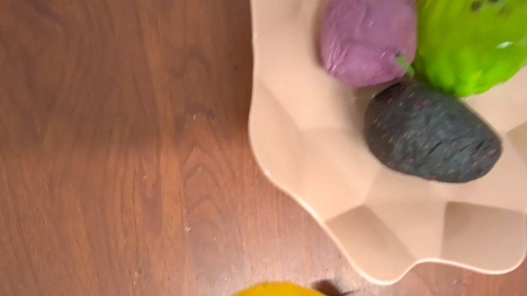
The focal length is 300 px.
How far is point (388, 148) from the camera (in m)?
0.189
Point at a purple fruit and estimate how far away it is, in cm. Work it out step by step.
Location: (370, 20)
Edge pixels: (320, 33), (416, 33)
Apparent size = 416 - 320 = 96 px
Physical size ≈ 5.4 cm
Distance = focal length · physical size / apparent size = 300 · 5.4 / 96 = 16.9 cm
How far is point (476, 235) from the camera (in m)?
0.205
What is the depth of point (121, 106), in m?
0.202
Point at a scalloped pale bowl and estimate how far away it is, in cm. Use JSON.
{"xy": [397, 220], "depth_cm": 21.2}
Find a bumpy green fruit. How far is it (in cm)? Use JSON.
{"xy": [487, 9], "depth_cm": 16.5}
